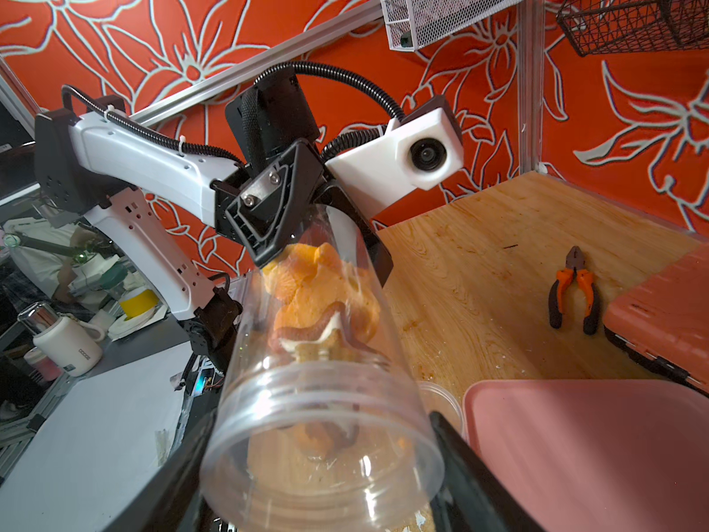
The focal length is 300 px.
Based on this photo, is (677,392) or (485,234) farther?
(485,234)

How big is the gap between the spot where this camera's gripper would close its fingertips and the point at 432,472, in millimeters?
33

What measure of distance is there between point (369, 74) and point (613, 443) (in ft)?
2.194

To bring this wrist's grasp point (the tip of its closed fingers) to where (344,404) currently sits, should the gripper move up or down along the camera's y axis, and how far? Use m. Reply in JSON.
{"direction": "up", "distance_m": 0.017}

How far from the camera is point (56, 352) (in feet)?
2.087

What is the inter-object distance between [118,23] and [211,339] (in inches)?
22.84

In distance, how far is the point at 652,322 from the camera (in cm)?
34.6

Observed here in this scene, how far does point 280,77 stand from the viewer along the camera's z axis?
0.762 ft

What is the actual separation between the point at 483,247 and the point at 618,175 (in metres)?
0.271

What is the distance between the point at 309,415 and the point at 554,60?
2.768ft

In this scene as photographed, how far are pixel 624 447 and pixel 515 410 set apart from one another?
8.9 centimetres

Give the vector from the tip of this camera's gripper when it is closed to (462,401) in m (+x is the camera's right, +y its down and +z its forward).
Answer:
(0.138, 0.103, 0.283)

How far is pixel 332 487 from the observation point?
83mm

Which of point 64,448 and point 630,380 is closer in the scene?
point 630,380

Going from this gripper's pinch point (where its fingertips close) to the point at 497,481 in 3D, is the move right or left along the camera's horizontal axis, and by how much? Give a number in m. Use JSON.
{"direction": "right", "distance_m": 0.041}

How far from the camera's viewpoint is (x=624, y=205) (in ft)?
1.965

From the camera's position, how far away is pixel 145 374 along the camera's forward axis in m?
0.607

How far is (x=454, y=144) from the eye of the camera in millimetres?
174

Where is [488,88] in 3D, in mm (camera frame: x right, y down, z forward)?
(299, -376, 702)

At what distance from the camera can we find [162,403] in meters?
0.531

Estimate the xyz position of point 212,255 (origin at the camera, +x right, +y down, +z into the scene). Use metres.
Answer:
(-0.400, -0.028, 0.795)

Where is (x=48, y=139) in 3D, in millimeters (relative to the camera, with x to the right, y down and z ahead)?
(-341, -131, 294)

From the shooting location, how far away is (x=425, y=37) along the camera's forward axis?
1.689 feet

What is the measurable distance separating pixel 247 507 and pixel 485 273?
0.540 metres

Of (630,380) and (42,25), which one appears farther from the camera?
(42,25)

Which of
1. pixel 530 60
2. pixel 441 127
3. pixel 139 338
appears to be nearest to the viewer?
pixel 441 127

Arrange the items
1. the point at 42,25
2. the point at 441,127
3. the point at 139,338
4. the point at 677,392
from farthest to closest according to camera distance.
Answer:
the point at 139,338
the point at 42,25
the point at 677,392
the point at 441,127
